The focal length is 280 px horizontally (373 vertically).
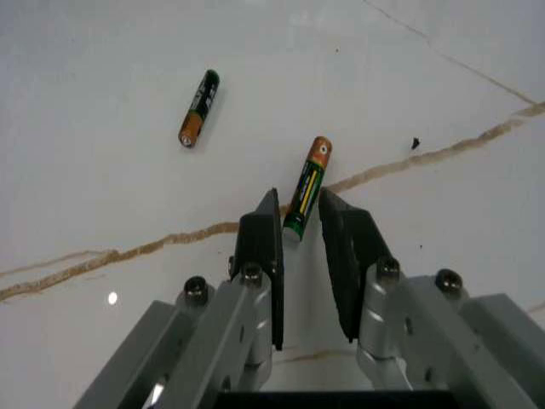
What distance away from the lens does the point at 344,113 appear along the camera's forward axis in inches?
6.47

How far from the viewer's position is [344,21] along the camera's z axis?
20.1 cm

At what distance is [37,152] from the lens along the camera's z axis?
7.31 inches

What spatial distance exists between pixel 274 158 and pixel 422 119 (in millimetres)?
86

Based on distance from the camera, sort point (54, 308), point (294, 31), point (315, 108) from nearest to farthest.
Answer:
point (54, 308) < point (315, 108) < point (294, 31)

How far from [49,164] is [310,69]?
0.177 m

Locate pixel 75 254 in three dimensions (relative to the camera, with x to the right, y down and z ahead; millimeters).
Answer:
(-104, 19, 148)

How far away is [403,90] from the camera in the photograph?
16.6 cm

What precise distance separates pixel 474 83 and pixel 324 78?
0.290 ft

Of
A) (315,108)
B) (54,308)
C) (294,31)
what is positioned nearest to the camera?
(54,308)

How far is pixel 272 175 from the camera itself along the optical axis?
0.500ft

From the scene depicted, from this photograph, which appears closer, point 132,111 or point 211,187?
point 211,187

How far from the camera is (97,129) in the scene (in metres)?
0.187

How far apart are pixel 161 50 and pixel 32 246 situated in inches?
5.26

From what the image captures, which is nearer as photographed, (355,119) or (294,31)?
(355,119)

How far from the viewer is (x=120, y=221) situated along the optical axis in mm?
153

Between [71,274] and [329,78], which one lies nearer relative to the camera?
[71,274]

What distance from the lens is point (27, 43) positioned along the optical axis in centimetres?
24.9

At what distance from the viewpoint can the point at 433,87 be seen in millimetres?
165

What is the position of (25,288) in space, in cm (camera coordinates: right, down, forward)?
(-12.7, 3.2, 14.3)

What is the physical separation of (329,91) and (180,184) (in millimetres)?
101

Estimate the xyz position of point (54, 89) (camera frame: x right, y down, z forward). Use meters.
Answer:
(-0.169, -0.069, 0.214)

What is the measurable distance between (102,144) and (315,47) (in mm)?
152
